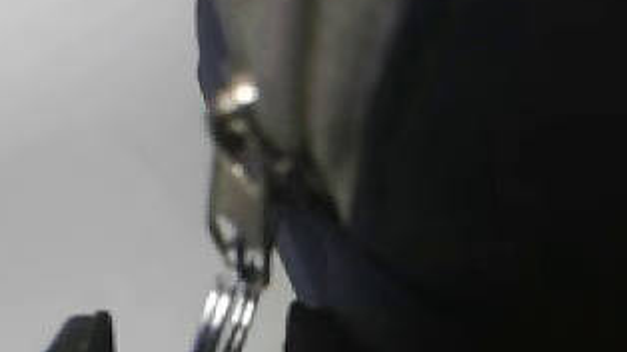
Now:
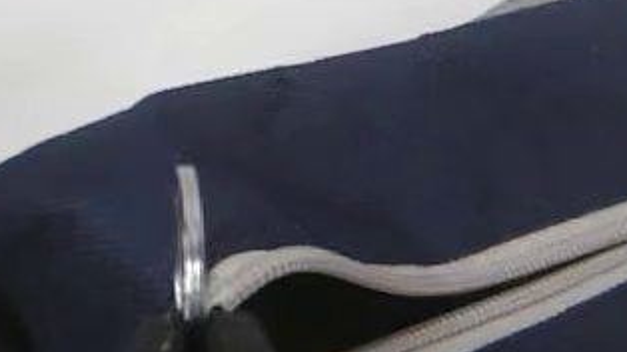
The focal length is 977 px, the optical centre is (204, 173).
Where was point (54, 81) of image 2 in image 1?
out of view
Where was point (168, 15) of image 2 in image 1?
out of view
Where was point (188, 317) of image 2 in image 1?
on the gripper
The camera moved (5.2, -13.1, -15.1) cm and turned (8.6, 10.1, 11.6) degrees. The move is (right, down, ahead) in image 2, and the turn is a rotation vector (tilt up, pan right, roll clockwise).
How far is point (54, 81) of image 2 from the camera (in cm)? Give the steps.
Same point in image 1: out of view, so can't triangulate
Depth by eye: about 51.0 cm
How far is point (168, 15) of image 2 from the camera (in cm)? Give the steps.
Same point in image 1: out of view, so can't triangulate
Depth by eye: about 53.6 cm
